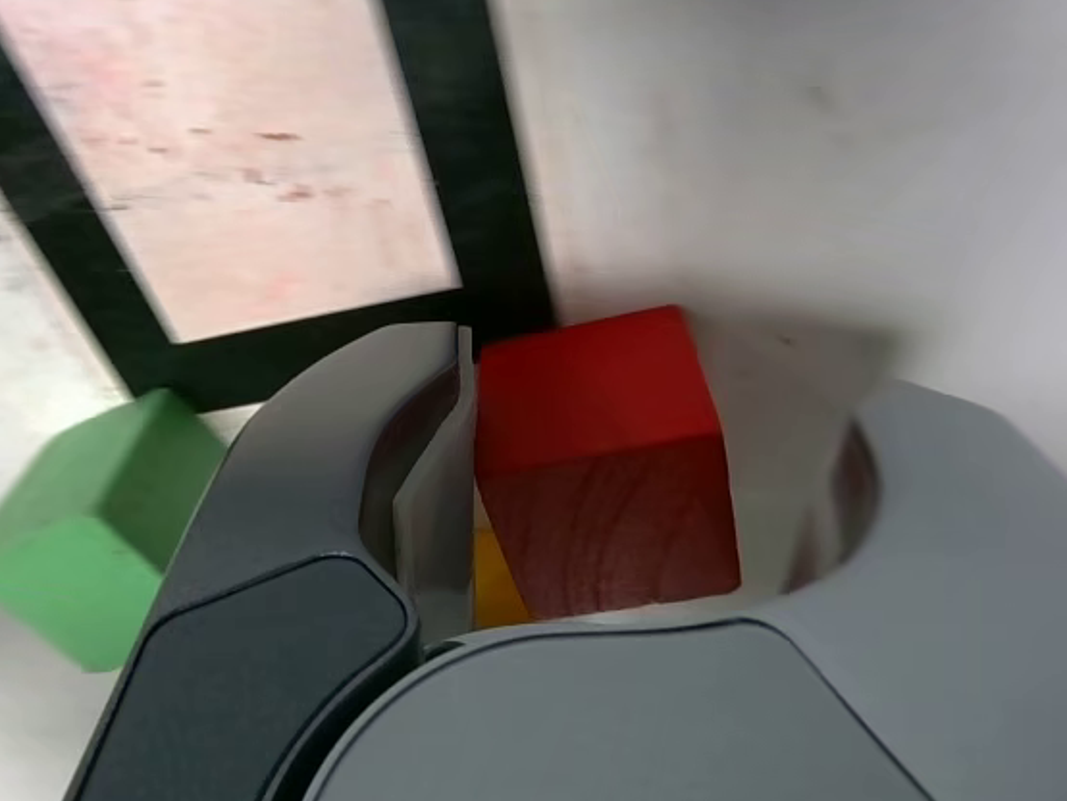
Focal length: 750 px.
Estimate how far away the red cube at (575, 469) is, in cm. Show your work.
True size ≈ 3.9 cm
Edges: (478, 486), (723, 445)
Size in the image = sqrt((723 - 478)^2 + (486 - 445)^2) = 248 px
Distance = focal length * true size / size in the image = 750 * 3.9 / 248 = 11.8 cm
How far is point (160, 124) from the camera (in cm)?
12.8
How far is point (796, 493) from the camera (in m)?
0.17
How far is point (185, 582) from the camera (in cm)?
7.6
